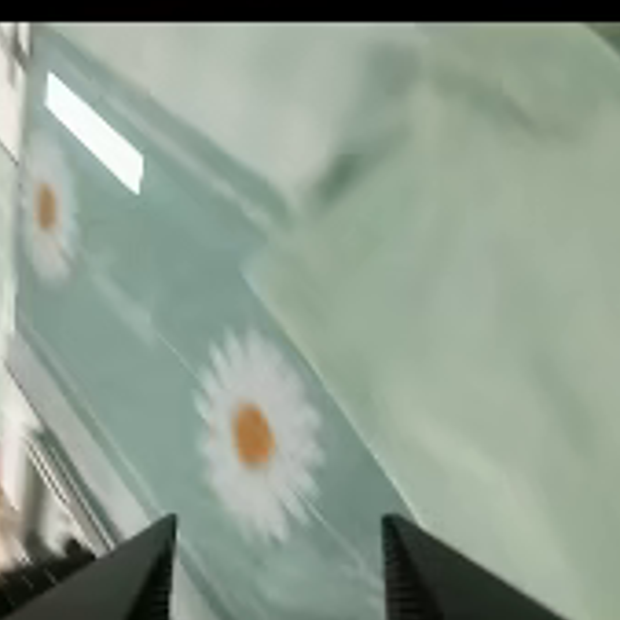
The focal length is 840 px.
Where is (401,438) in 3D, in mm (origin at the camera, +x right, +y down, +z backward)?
(40, 56, -365)

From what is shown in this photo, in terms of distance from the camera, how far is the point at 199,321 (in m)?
0.493

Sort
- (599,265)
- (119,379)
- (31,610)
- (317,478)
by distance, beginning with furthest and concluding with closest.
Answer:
(119,379)
(317,478)
(599,265)
(31,610)

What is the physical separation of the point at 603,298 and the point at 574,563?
96mm

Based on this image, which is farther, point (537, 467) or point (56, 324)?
point (56, 324)

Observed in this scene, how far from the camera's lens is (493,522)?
32.8 cm

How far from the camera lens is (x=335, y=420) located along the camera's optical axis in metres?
0.401

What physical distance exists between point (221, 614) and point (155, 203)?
26.0cm

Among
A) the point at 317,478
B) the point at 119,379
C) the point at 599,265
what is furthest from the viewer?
the point at 119,379

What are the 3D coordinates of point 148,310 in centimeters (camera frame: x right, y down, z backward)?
(-10.5, 0.0, -54.5)

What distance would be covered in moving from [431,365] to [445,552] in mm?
181

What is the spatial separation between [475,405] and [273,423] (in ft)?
0.474

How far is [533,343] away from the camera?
0.994 ft

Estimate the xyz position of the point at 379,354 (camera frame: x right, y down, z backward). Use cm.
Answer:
(3.0, 1.9, -37.0)

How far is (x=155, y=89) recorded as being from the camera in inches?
19.72

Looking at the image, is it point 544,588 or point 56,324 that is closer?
point 544,588

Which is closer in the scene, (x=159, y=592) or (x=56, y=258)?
(x=159, y=592)

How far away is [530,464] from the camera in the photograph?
310 millimetres

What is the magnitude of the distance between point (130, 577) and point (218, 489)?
0.355 metres

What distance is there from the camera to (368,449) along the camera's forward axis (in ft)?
1.258

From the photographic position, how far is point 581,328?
0.938 ft

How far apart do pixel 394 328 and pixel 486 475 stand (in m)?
0.073

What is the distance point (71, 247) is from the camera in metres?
0.635
